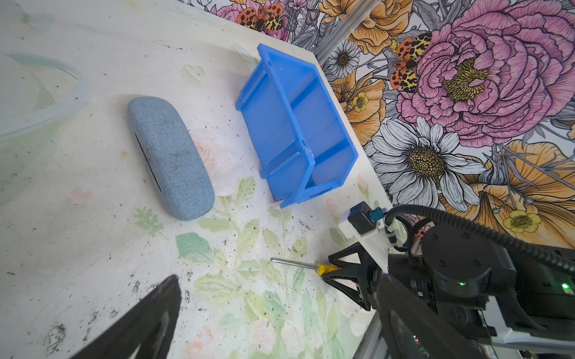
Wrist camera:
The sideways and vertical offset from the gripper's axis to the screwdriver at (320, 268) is 7 cm right and 21 cm down.
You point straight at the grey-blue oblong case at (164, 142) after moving 14 cm left and 1 cm up.
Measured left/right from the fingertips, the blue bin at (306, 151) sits 4 cm right.
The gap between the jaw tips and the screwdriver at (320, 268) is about 29 cm.
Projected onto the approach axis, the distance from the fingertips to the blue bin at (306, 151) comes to 21 cm.
